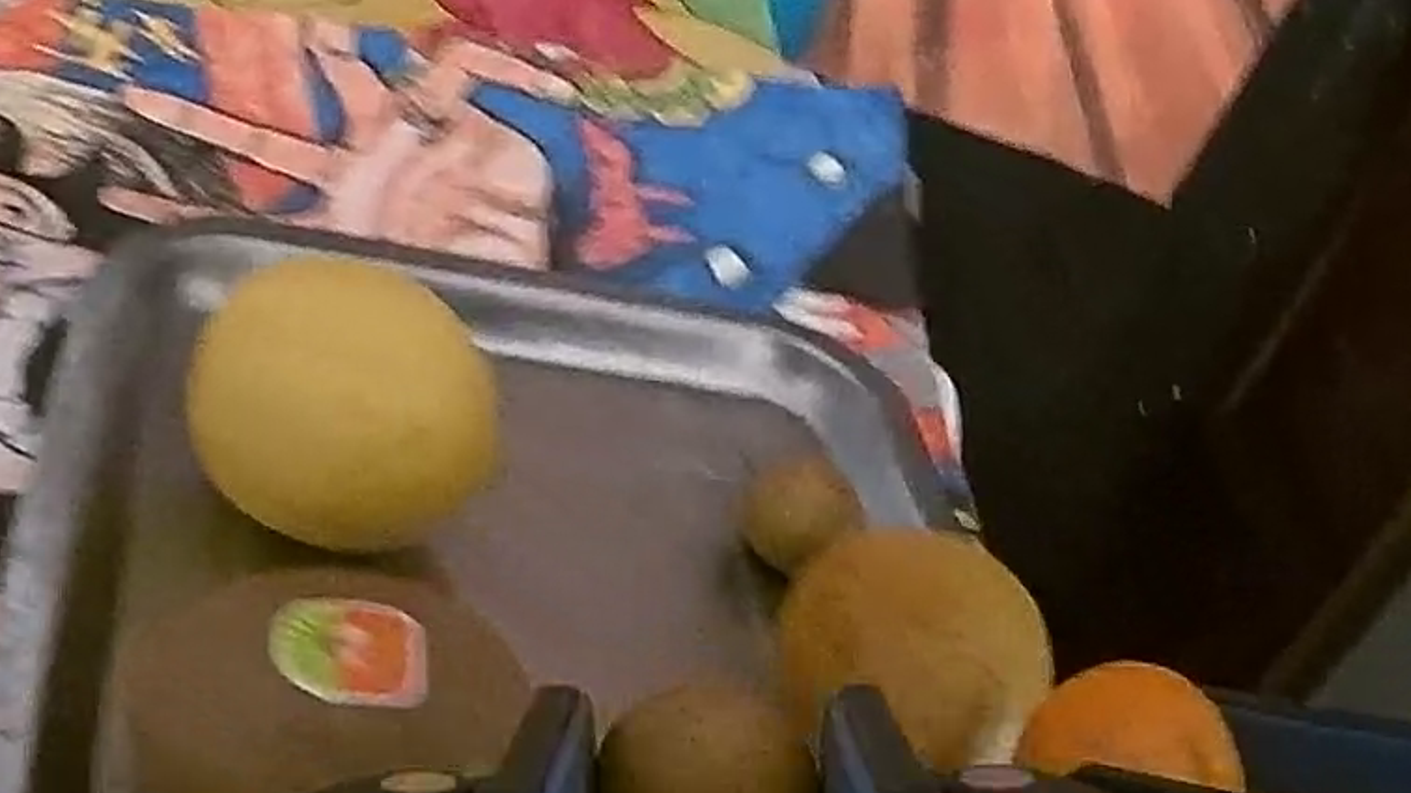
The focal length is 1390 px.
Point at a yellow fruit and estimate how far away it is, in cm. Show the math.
Location: (336, 385)
Endpoints: (187, 403), (497, 403)
Size in pixels = 497 - 187 = 310 px
True size ~ 5.9 cm
Depth = focal length * true size / size in pixels = 1390 * 5.9 / 310 = 26.5 cm
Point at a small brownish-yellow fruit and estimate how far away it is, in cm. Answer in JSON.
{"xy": [710, 782], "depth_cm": 12.9}
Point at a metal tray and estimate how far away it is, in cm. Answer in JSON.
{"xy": [637, 411], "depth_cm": 34.0}
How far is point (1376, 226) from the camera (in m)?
0.906
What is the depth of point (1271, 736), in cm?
20.5
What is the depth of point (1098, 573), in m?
1.145
